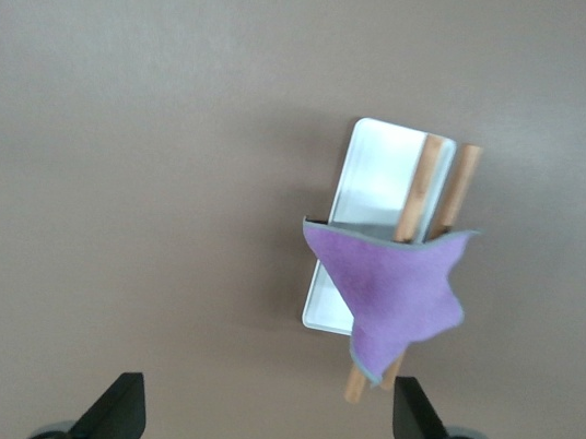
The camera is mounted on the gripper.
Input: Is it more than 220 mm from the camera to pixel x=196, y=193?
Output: Yes.
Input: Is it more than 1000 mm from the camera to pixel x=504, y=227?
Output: No.
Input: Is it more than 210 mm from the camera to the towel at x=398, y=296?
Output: Yes.
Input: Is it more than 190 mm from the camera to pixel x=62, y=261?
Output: Yes.
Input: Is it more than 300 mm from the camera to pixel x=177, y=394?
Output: Yes.
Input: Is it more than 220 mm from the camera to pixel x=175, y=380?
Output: Yes.
